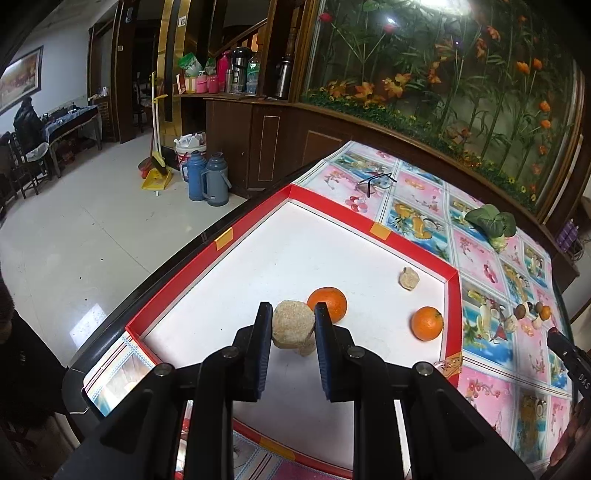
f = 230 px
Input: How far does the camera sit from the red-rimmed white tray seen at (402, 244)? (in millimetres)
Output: Close to 264mm.
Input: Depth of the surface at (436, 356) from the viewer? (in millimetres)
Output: I'd estimate 177mm.
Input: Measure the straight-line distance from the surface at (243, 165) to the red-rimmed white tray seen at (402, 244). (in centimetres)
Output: Somewhere around 137.0cm.
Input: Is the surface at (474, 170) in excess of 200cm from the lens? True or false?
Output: False.
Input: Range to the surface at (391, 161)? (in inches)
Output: That's 20.4in.
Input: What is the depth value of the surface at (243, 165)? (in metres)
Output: About 1.425m from the camera.
